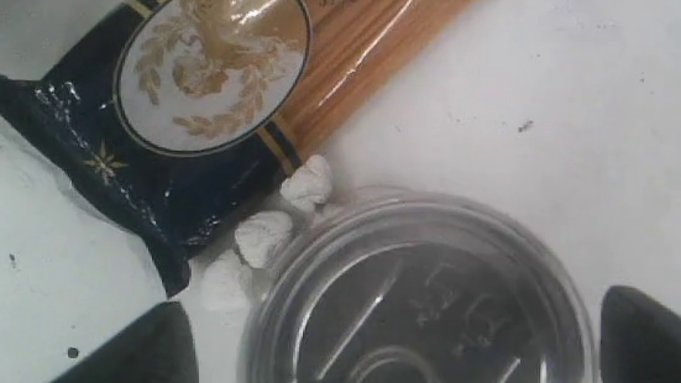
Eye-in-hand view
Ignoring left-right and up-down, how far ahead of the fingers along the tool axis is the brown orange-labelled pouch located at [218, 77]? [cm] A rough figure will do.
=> 12 cm in the pointing direction.
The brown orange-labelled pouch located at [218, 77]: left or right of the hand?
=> Hmm, left.
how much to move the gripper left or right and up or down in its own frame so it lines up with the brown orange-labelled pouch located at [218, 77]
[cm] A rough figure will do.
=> It's 6 cm to the left and 3 cm up in the gripper's frame.
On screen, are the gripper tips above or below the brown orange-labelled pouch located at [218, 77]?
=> The gripper tips appear below the brown orange-labelled pouch located at [218, 77] in the frame.
